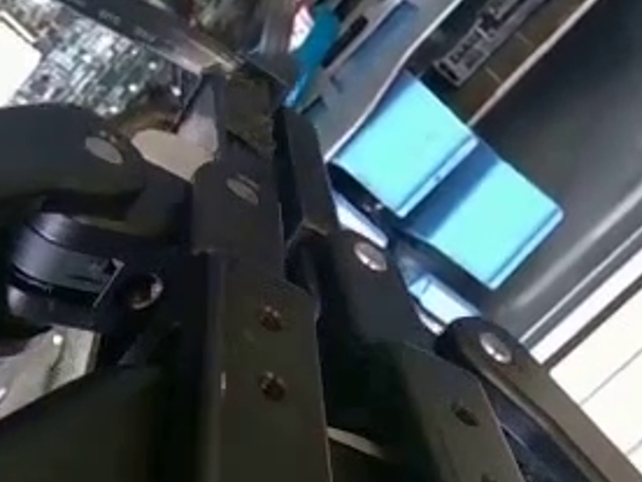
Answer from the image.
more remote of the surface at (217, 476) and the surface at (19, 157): surface at (19, 157)
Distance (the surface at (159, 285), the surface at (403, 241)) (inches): 5.3
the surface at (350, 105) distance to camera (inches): 8.8
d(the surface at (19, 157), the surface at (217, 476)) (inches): 1.8
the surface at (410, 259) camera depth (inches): 9.1
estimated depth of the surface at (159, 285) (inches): 4.1
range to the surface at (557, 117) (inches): 11.4
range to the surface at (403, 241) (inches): 9.2
